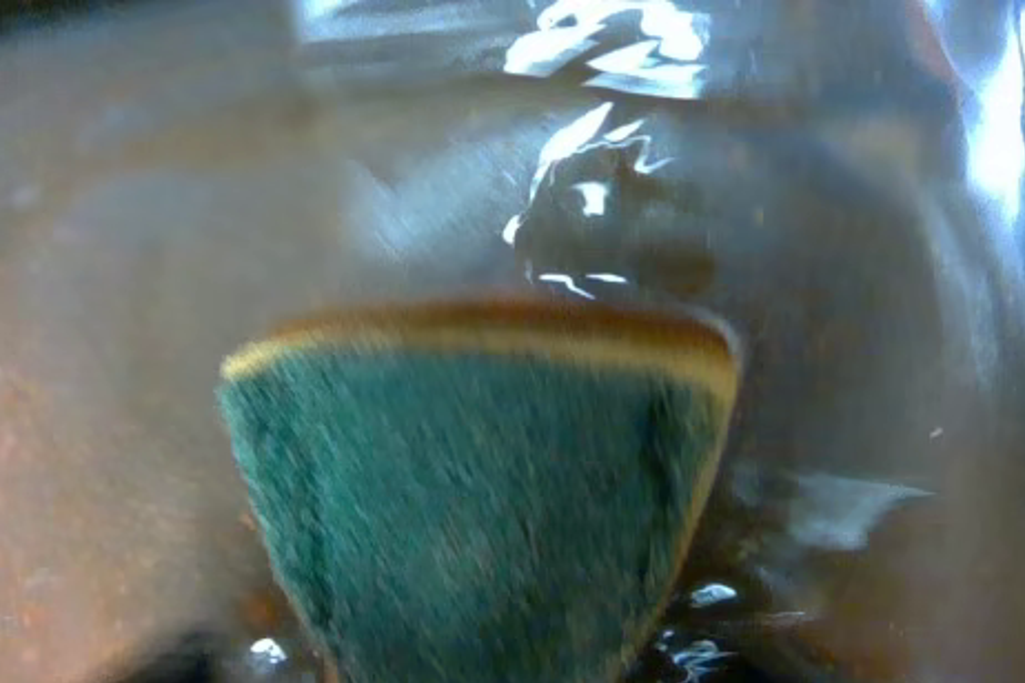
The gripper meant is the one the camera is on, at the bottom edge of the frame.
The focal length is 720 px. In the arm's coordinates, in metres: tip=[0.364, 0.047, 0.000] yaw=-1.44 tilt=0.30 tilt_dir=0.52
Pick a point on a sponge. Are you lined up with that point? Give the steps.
Sponge: at (480, 557)
Where the gripper would land: (472, 657)
Offset right in the picture ≈ 0.001 m
Offset up in the picture ≈ 0.014 m
Picture right, in the arm's axes = (cos(yaw), sin(yaw)) = (cos(-1.44), sin(-1.44)) = (0.130, -0.991)
Picture up, in the arm's axes = (-sin(yaw), cos(yaw)) = (0.991, 0.130)
Move = offset right · picture right + offset up · picture up = 0.001 · (0.130, -0.991) + 0.014 · (0.991, 0.130) = (0.014, 0.001) m
New position = tip + move = (0.364, 0.047) + (0.014, 0.001) = (0.378, 0.048) m
Distance to move = √(0.014² + 0.001²) = 0.014 m
Lined up (within 0.02 m)? 0.014 < 0.02, so yes
